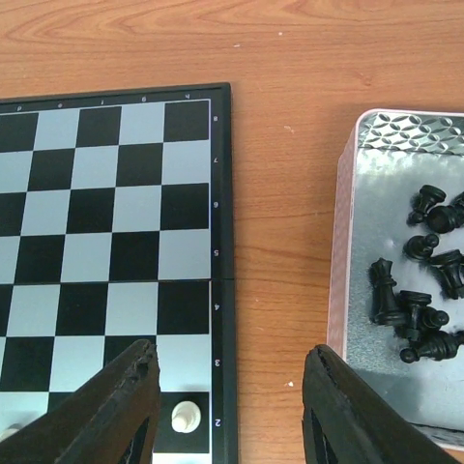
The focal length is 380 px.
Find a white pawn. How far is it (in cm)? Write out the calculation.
Location: (186, 413)
Edge pixels: (171, 417), (200, 417)
Size in the image = 200 - 171 = 29 px
Physical size: about 1.6 cm
Depth = focal length * physical size / size in the image = 380 * 1.6 / 29 = 21.0 cm
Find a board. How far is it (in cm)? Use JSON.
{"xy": [76, 212], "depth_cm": 25.2}
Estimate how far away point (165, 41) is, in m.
0.31
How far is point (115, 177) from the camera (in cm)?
25.7
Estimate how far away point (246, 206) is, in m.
0.26
